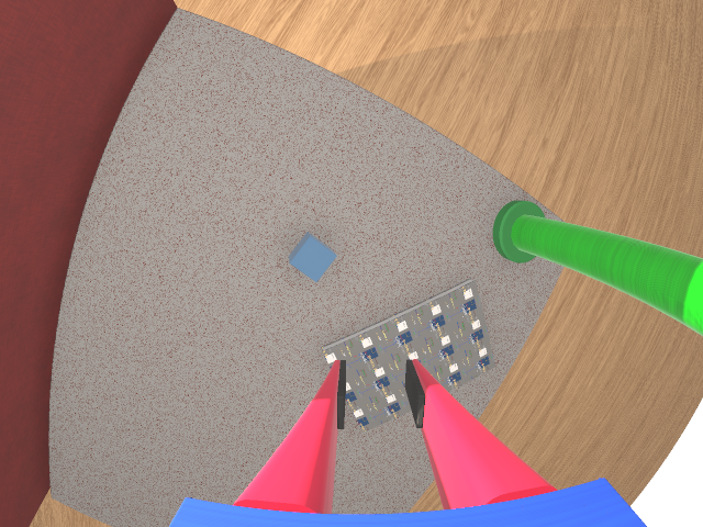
Operator: Please verify whether the lens is less than 40 inches from the book at [421, 335]. Answer in JSON.
Robot: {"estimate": true}
Operator: Please verify whether the lens is less than 5 inches from the point at [84, 59]. Answer in JSON.
Robot: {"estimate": false}
Operator: Please verify whether the lens is less than 10 inches from the cube at [312, 257]. Answer in JSON.
Robot: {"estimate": false}
Operator: Please verify whether the lens is less than 7 inches from the point at [244, 258]. Answer in JSON.
Robot: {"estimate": false}
Operator: Please verify whether the lens is less than 8 inches from the point at [368, 294]. Answer in JSON.
Robot: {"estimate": false}
Operator: Please verify whether the lens is less than 30 inches from the point at [658, 43]. Answer in JSON.
Robot: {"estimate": false}
